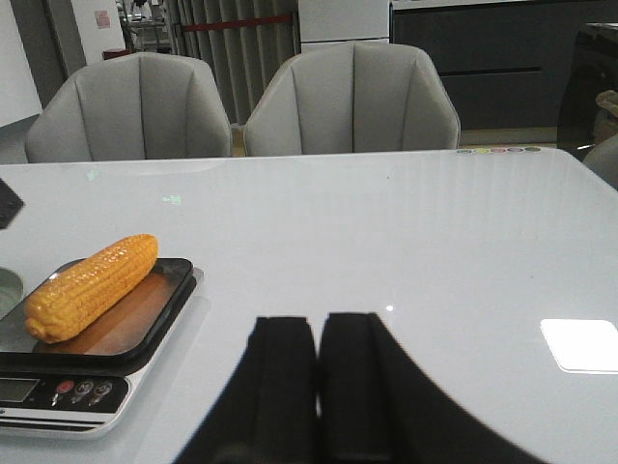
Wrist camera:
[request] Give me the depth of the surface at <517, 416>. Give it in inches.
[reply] 12.9
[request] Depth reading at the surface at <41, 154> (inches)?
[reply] 44.2
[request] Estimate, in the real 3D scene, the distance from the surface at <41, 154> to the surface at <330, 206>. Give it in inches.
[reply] 31.8
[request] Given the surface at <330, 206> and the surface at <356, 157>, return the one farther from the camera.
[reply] surface at <356, 157>
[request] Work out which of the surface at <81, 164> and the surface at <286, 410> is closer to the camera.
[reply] surface at <286, 410>
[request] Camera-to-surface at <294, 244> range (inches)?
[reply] 22.6
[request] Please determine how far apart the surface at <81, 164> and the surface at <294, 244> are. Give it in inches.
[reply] 22.5
